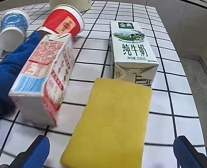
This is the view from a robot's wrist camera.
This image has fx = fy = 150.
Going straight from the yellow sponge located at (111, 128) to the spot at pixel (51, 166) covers 6.8 centimeters.
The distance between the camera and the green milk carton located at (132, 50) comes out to 18.0 centimeters.
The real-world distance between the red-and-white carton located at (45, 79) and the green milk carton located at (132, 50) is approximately 10.7 centimeters.
